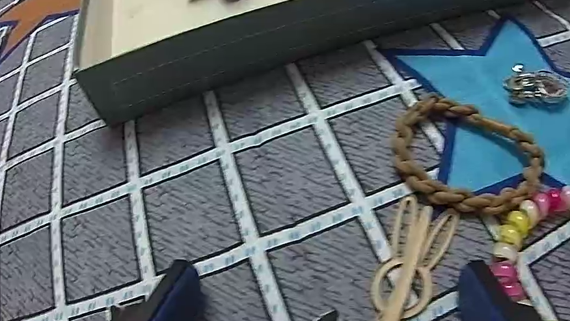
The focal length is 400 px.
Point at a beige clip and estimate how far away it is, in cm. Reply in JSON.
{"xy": [416, 246], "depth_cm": 12.7}
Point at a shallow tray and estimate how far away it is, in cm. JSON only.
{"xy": [181, 55], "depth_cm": 15.1}
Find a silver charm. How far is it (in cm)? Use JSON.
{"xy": [542, 87], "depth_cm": 16.1}
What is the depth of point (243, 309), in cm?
11.8
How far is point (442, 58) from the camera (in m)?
0.180
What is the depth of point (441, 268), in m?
0.124
